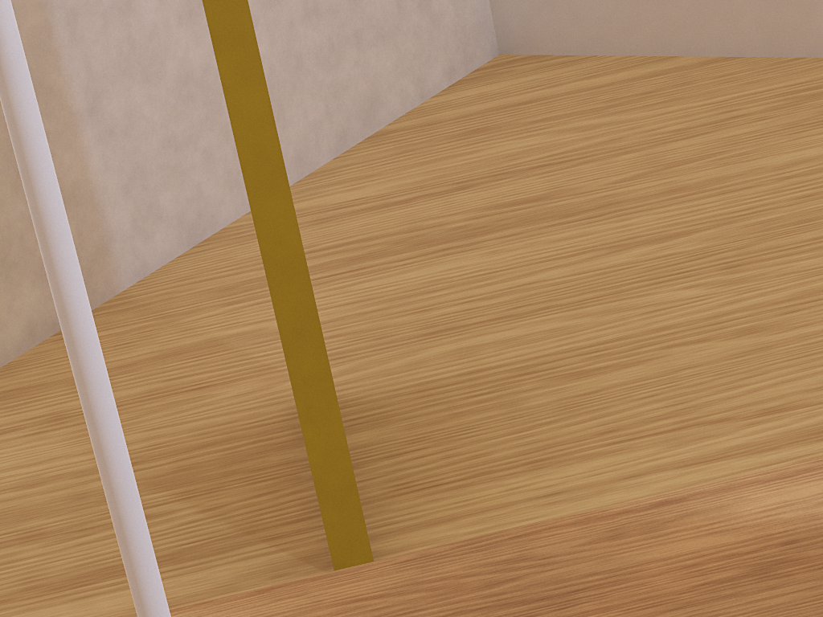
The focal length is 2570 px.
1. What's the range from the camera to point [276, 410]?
About 3.46 m
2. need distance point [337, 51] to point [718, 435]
About 1.50 m
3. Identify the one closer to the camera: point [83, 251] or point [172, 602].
Point [172, 602]
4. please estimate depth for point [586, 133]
About 4.28 m
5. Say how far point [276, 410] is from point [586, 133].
About 1.04 m
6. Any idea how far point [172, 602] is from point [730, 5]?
About 1.90 m
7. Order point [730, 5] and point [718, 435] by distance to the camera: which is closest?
Point [718, 435]
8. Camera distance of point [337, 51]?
About 4.41 m
